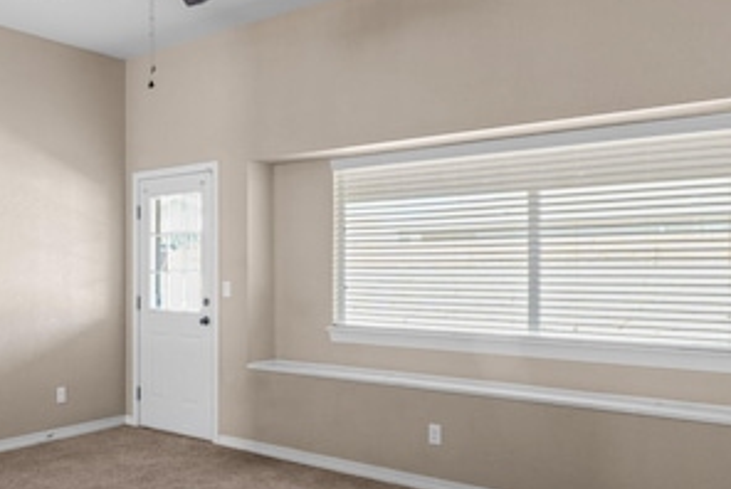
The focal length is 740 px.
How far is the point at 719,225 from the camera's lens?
172 inches

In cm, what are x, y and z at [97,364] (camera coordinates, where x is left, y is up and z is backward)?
(226, -102, -595)

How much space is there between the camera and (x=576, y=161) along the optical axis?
4776 mm

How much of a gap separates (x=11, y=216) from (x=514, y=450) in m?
3.86

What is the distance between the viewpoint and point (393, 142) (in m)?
5.04

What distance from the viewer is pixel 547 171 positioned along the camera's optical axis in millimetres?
4870

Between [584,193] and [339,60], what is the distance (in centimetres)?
178

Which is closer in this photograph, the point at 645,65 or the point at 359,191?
the point at 645,65

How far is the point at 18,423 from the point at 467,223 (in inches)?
142

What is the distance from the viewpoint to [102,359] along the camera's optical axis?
599 cm

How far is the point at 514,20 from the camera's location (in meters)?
4.62

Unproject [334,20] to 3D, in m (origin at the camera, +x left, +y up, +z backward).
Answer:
(0.25, 1.53, -5.24)

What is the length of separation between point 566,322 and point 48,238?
3782 mm

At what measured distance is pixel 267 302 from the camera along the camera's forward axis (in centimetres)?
575

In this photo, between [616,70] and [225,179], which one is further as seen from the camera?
[225,179]

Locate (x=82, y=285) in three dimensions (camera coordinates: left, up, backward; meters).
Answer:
(2.35, -0.34, -5.84)

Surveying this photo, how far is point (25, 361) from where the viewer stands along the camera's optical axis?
532 cm

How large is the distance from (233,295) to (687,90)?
3166mm

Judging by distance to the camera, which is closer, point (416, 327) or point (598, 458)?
point (598, 458)

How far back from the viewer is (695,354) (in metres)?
4.39

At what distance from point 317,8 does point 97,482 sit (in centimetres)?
356
